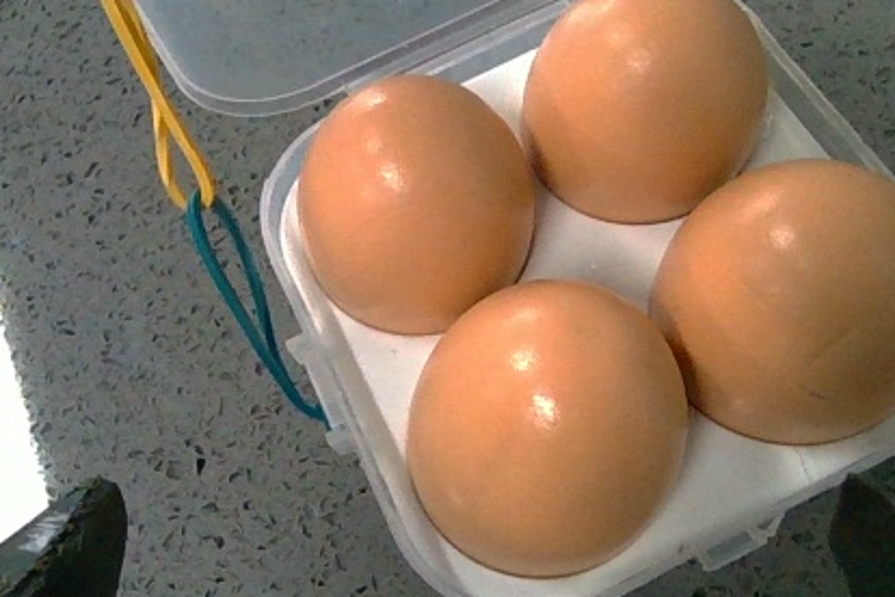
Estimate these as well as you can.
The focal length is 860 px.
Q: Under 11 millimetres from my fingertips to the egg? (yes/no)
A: No.
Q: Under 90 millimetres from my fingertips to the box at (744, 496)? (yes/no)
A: Yes.
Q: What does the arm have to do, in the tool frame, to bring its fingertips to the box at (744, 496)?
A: 47 millimetres right, 22 millimetres down and 26 millimetres forward.
